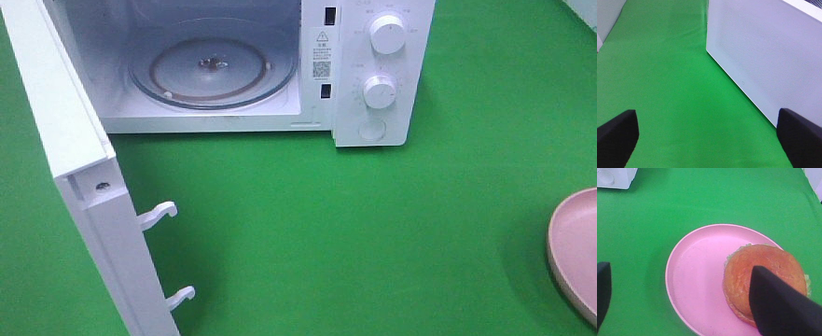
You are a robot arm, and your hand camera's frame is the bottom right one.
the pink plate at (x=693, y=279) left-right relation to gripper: right
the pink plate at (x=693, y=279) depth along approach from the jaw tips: 221 mm
